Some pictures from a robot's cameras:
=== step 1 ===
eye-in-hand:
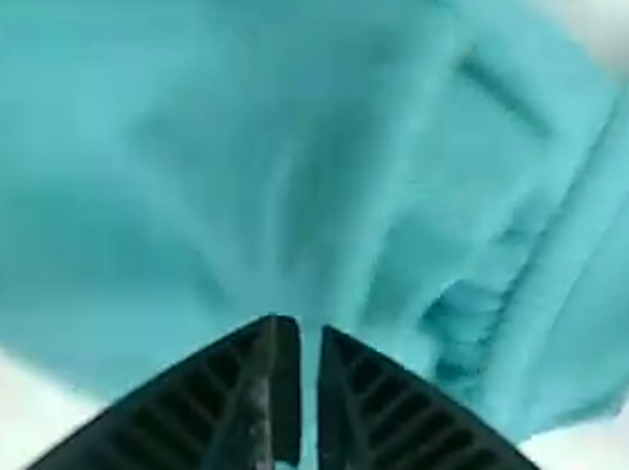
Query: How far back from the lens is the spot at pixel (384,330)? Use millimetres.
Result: 164
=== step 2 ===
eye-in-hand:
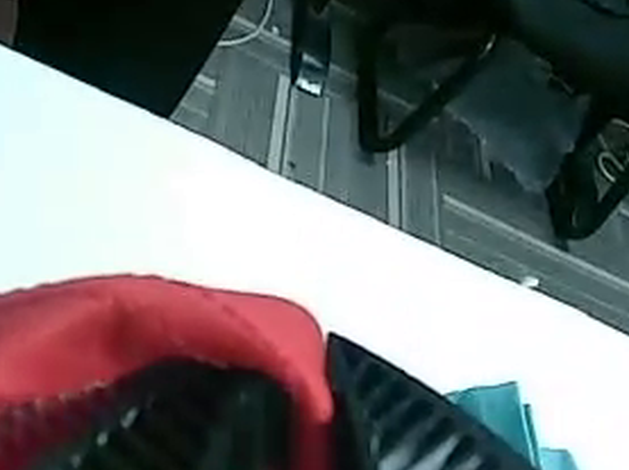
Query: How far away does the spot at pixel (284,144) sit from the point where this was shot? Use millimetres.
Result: 1698
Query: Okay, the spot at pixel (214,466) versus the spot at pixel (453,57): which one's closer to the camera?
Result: spot at pixel (214,466)
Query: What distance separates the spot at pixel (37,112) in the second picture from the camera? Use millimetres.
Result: 459
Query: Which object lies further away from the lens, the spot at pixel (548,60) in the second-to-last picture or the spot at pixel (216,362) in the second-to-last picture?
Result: spot at pixel (548,60) in the second-to-last picture
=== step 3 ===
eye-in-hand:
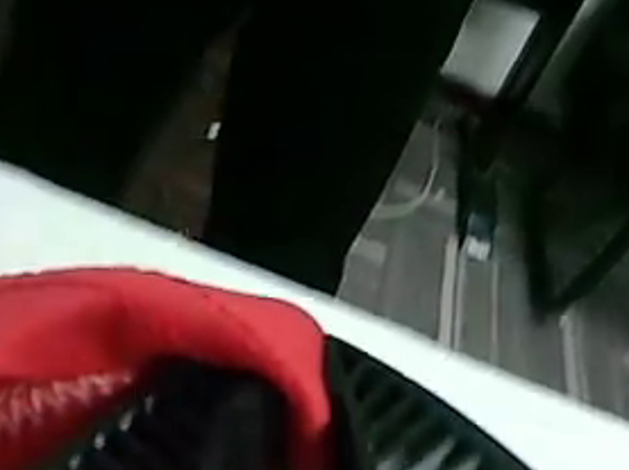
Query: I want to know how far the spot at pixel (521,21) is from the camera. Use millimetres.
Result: 2077
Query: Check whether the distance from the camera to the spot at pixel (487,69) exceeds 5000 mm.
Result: no
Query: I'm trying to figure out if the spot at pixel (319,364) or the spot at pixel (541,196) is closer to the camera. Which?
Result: spot at pixel (319,364)
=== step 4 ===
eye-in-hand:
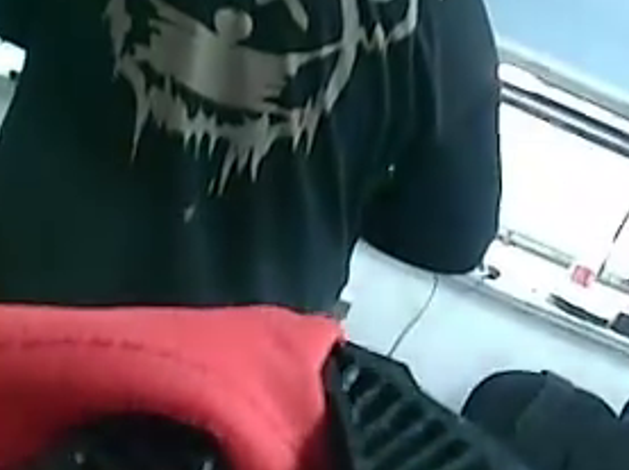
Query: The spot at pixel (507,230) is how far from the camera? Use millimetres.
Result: 2202
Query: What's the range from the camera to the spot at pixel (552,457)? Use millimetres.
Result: 2052
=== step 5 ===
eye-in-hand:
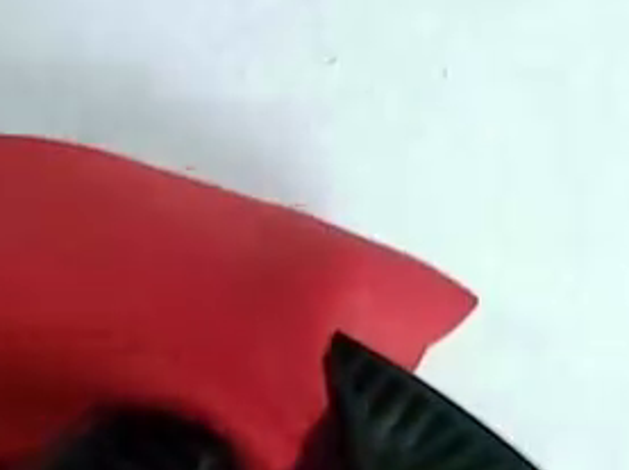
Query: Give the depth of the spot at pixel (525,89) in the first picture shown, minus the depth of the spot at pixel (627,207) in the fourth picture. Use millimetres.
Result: -2033
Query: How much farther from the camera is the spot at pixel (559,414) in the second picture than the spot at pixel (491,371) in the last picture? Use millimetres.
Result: 270
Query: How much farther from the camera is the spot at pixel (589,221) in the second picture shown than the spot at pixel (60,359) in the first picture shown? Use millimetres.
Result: 1701
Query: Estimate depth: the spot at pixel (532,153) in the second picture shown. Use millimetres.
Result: 2056
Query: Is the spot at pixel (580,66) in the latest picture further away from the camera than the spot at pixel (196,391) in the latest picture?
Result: yes
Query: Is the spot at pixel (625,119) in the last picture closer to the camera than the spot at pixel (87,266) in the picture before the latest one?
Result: yes
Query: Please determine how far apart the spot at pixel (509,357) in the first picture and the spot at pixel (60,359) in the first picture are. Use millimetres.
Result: 80
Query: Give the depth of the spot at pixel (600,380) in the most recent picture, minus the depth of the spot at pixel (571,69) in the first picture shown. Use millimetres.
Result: 74
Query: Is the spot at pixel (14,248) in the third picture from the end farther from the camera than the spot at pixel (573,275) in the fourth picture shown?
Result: no
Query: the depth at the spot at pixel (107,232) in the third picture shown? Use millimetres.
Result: 502
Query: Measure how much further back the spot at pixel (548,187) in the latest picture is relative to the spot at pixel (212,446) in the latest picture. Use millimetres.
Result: 122
